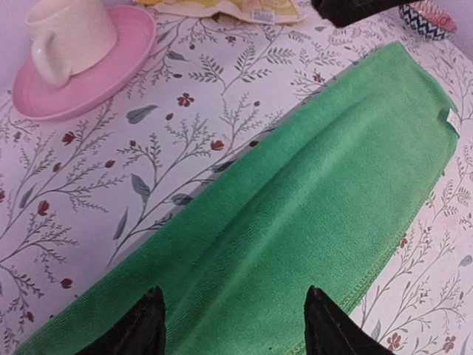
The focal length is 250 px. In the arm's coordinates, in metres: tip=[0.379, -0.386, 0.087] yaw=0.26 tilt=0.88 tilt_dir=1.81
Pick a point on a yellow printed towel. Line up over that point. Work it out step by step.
Yellow printed towel: at (259, 11)
Going straight down, the gripper lands at: (232, 294)
Gap right in the picture ≈ 0.034 m
Gap up in the picture ≈ 0.326 m
Picture right, in the arm's axes = (cos(yaw), sin(yaw)) = (cos(0.26), sin(0.26)) = (0.966, 0.257)
Picture up, in the arm's axes = (-sin(yaw), cos(yaw)) = (-0.257, 0.966)
Move = gap right * picture right + gap up * picture up = 0.034 * (0.966, 0.257) + 0.326 * (-0.257, 0.966) = (-0.051, 0.324) m
Target = tip + move = (0.379, -0.386) + (-0.051, 0.324) = (0.328, -0.062) m
Length of the move = sqrt((-0.051)^2 + 0.324^2) = 0.328 m
Lined up to begin with (within 0.02 m)? 0.328 >= 0.02, so no
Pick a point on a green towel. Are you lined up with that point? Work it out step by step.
Green towel: at (315, 208)
Going straight down, the gripper lands at: (232, 294)
Gap right in the picture ≈ 0.063 m
Gap up in the picture ≈ 0.061 m
Picture right, in the arm's axes = (cos(yaw), sin(yaw)) = (cos(0.26), sin(0.26)) = (0.966, 0.257)
Picture up, in the arm's axes = (-sin(yaw), cos(yaw)) = (-0.257, 0.966)
Move = gap right * picture right + gap up * picture up = 0.063 * (0.966, 0.257) + 0.061 * (-0.257, 0.966) = (0.045, 0.075) m
Target = tip + move = (0.379, -0.386) + (0.045, 0.075) = (0.424, -0.311) m
Length of the move = sqrt(0.045^2 + 0.075^2) = 0.087 m
Lined up (within 0.02 m)? 0.087 >= 0.02, so no
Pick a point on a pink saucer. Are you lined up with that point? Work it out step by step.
Pink saucer: at (38, 101)
Going straight down, the gripper lands at: (232, 294)
Gap right in the picture ≈ -0.229 m
Gap up in the picture ≈ 0.180 m
Picture right, in the arm's axes = (cos(yaw), sin(yaw)) = (cos(0.26), sin(0.26)) = (0.966, 0.257)
Picture up, in the arm's axes = (-sin(yaw), cos(yaw)) = (-0.257, 0.966)
Move = gap right * picture right + gap up * picture up = -0.229 * (0.966, 0.257) + 0.180 * (-0.257, 0.966) = (-0.267, 0.115) m
Target = tip + move = (0.379, -0.386) + (-0.267, 0.115) = (0.112, -0.271) m
Length of the move = sqrt((-0.267)^2 + 0.115^2) = 0.291 m
Lined up (within 0.02 m)? 0.291 >= 0.02, so no
